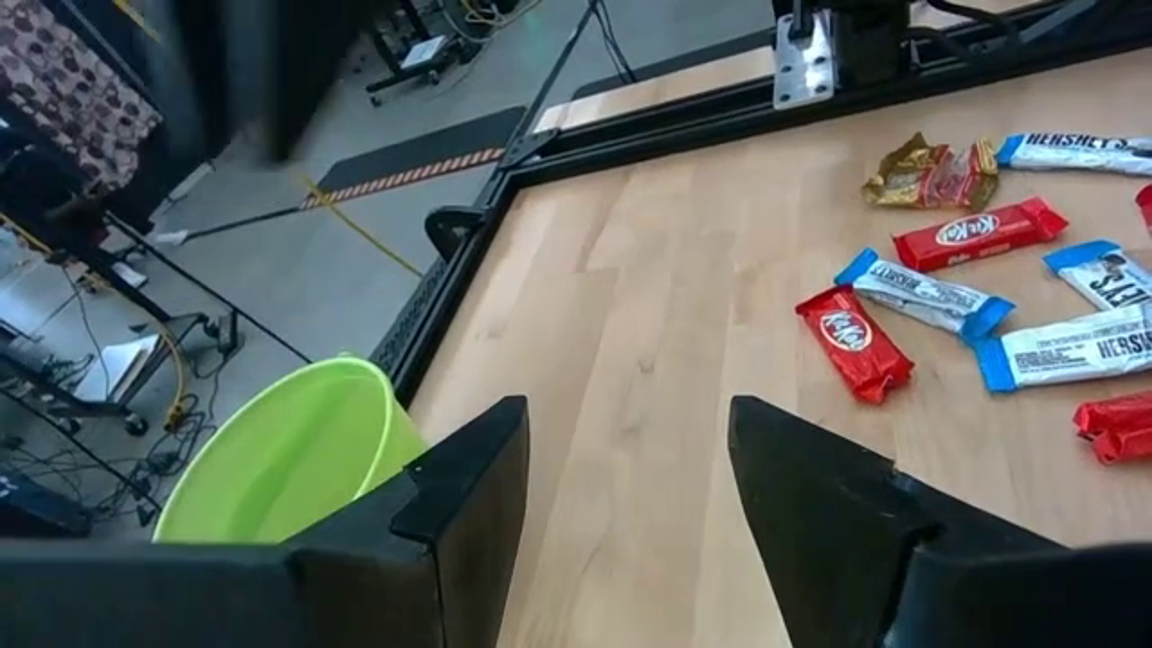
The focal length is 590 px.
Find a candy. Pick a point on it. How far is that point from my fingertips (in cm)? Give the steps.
Where the fingertips would meet: at (634, 431), depth ≈ 11.0 cm
Candy: at (873, 368), depth ≈ 31.8 cm
Forward = object depth - fingertip depth = 31.8 - 11.0 = 20.8 cm
Right of the fingertips ≈ 15.1 cm
Down from the fingertips ≈ 0.2 cm
Straight-line distance = √(forward² + right² + down²) = √(20.8² + 15.1² + 0.2²) = 25.7 cm
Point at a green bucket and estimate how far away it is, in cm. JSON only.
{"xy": [314, 443], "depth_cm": 37.1}
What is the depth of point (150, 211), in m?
3.928
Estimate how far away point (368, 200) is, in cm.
313.8
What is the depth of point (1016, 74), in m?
0.443
